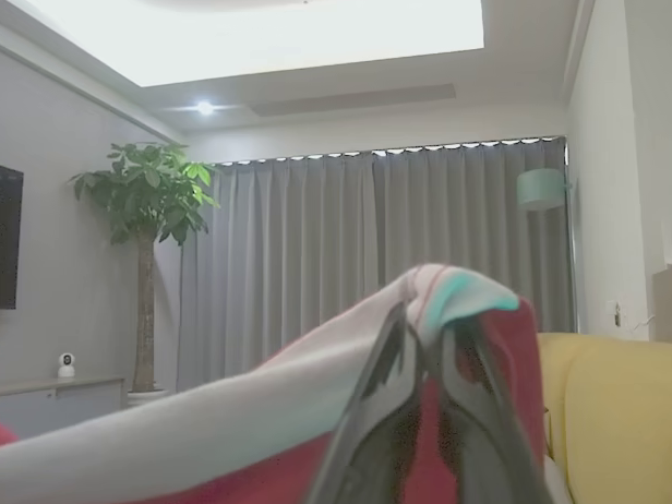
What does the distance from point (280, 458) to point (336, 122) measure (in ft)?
14.242

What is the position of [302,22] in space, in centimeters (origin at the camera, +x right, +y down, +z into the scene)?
(-17.8, -131.5, 319.8)

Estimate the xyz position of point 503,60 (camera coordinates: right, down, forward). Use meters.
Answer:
(1.069, -1.230, 3.362)

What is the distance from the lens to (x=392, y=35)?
3.232 metres

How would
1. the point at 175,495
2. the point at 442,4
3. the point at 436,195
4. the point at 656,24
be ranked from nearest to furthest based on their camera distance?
the point at 175,495 → the point at 656,24 → the point at 442,4 → the point at 436,195

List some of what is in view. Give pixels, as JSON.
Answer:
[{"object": "white band", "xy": [87, 458]}]

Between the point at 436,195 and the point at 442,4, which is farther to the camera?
the point at 436,195

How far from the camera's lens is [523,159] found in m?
3.823

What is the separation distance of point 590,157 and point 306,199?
2.230 meters

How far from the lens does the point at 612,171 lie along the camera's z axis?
2189 mm

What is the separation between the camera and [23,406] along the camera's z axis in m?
2.649

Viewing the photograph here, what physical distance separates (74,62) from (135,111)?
57.2 cm

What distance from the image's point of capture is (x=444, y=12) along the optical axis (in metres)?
2.964

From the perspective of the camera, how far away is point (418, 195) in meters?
4.028

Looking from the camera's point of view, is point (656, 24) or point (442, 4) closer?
point (656, 24)

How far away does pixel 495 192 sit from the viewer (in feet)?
12.614

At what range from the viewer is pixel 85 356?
3499 mm

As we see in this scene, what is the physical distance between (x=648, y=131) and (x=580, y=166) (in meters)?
1.464
